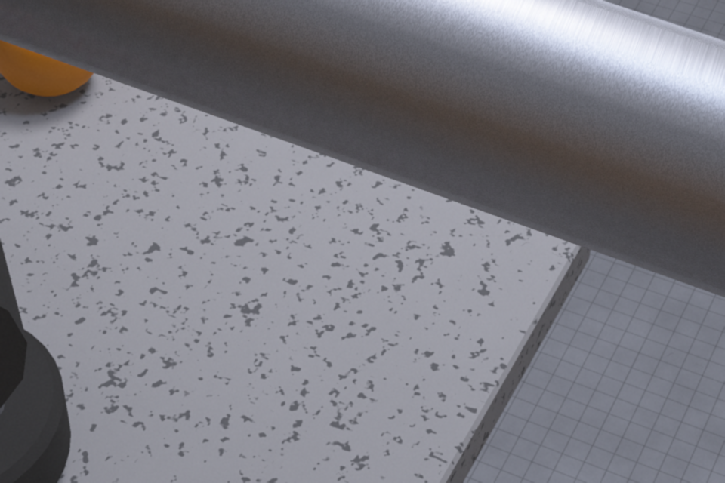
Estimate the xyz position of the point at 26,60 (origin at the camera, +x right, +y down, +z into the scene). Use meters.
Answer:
(-0.176, -0.095, 0.842)

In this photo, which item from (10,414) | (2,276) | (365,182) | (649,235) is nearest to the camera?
(649,235)

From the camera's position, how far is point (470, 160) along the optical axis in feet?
1.425

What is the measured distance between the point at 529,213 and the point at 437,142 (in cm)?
3.3

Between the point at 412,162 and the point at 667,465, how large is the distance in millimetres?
1174

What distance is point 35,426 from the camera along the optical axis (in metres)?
0.667

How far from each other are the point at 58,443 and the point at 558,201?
0.318 meters

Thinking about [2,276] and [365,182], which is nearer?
[2,276]

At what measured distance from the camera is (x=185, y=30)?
441 millimetres

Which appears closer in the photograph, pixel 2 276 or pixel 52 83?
pixel 2 276

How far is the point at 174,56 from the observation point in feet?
1.463

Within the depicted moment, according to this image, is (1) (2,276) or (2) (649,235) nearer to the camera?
(2) (649,235)

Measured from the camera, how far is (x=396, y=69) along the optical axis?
43.0 cm

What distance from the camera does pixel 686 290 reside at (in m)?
1.729

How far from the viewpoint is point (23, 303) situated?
2.514 ft

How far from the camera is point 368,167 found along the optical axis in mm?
459

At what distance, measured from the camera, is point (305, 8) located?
43.3 centimetres

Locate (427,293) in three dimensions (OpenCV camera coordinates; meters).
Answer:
(0.032, 0.025, 0.775)

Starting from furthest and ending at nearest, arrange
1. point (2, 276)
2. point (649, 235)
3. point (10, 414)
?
1. point (10, 414)
2. point (2, 276)
3. point (649, 235)

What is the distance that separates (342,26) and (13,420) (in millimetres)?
307

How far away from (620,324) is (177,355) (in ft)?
3.324

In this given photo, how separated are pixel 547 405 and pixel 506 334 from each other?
0.870 meters

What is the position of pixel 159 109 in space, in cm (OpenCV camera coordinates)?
(-11.0, -7.2, 87.2)
